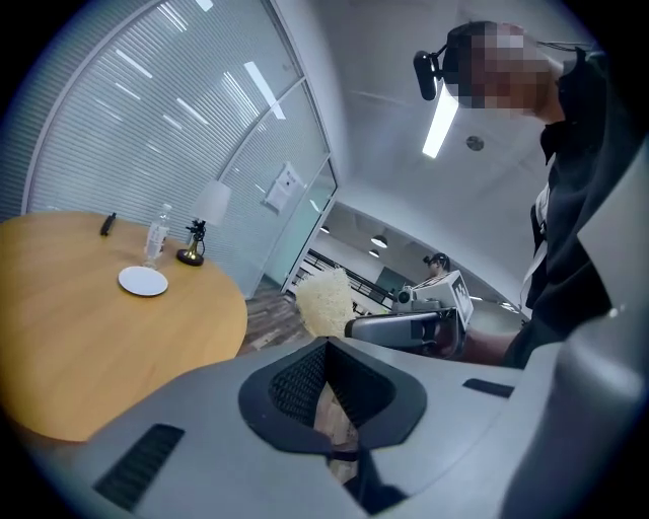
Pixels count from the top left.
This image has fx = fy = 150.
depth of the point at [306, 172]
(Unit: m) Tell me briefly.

The camera is 1.76 m from the point at [306, 172].

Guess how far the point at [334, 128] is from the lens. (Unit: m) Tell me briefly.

Estimated at 1.63 m.

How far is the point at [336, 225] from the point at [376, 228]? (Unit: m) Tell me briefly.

Straight line: 1.14 m.

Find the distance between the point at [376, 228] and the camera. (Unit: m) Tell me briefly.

Roughly 3.93 m.

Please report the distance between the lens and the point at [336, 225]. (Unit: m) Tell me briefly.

I'd say 4.29 m.

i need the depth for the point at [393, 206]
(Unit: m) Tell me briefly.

Around 2.71 m.

